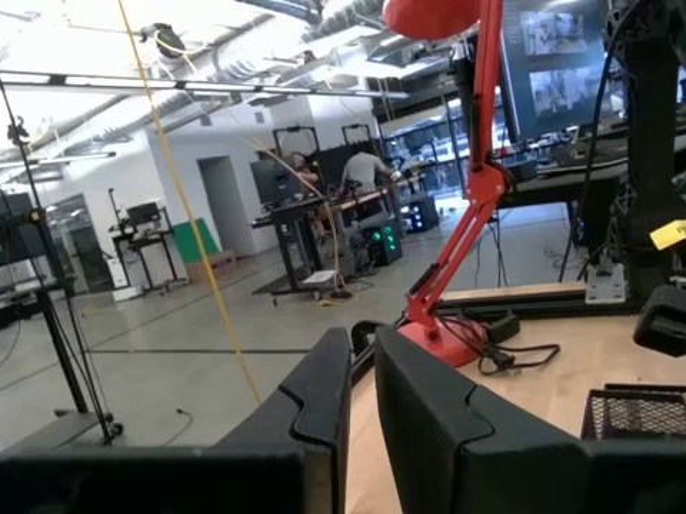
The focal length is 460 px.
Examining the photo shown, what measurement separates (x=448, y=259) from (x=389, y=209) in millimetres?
4834

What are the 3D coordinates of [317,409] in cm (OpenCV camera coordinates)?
(-0.4, 2.2, 6.7)

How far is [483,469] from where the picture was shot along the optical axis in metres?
0.053

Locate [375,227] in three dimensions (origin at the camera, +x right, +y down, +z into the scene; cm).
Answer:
(34.3, -31.9, 511.8)

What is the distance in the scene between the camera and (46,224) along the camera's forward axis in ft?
7.538

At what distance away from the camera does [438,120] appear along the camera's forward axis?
5.478m

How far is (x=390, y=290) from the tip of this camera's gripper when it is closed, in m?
4.175

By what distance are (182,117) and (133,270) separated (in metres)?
2.077

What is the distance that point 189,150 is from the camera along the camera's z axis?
578.3 cm

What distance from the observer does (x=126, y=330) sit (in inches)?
195.99

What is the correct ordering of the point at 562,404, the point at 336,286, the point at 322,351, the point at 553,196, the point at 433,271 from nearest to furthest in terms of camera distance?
1. the point at 322,351
2. the point at 562,404
3. the point at 433,271
4. the point at 553,196
5. the point at 336,286

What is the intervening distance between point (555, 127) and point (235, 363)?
270.2 centimetres

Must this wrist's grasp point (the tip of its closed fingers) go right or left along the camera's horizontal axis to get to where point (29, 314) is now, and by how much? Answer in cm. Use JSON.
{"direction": "left", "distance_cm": 169.4}

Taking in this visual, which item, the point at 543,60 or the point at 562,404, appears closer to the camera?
the point at 562,404

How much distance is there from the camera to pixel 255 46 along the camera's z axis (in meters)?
5.123

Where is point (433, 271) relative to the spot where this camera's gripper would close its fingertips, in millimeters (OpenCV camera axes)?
(119, 0, 528)

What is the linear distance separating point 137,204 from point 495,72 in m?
6.029

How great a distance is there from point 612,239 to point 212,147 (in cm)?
572.8

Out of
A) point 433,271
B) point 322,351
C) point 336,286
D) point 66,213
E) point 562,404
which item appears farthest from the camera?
point 66,213

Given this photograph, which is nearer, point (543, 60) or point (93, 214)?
point (543, 60)

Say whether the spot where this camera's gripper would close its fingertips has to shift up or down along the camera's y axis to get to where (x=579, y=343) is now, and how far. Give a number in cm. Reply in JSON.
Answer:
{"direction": "down", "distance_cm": 9.3}

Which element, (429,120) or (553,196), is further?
(429,120)

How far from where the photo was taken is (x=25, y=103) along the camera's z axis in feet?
15.666

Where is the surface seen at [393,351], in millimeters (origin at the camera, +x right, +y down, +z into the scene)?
(10, 19, 91)

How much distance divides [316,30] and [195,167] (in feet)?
7.333

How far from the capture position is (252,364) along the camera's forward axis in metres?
3.279

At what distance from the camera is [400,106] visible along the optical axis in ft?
18.938
